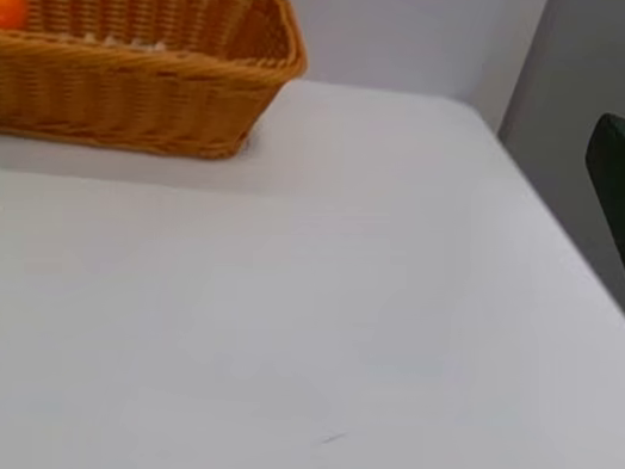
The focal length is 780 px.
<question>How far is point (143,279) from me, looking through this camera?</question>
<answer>41.9 centimetres</answer>
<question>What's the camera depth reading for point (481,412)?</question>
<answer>39.8 centimetres</answer>
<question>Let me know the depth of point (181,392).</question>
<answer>36.2 centimetres</answer>
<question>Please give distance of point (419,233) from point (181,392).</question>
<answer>21.9 centimetres</answer>
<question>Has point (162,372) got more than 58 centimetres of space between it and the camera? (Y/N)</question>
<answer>N</answer>
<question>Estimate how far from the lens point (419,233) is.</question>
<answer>52.2 centimetres</answer>
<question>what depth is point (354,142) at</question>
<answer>61.3 centimetres</answer>
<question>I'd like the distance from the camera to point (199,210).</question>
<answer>48.6 centimetres</answer>
